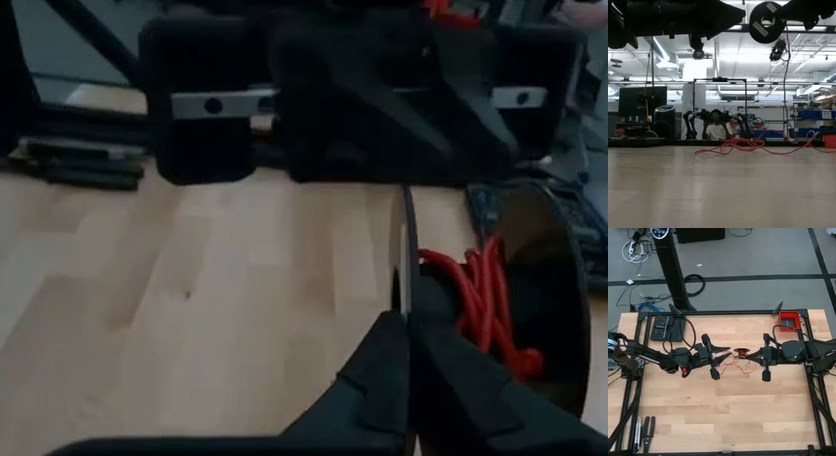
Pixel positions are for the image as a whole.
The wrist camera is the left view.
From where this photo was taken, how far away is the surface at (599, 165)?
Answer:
271.2cm
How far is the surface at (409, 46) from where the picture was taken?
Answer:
20.7cm
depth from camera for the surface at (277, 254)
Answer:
51.7cm
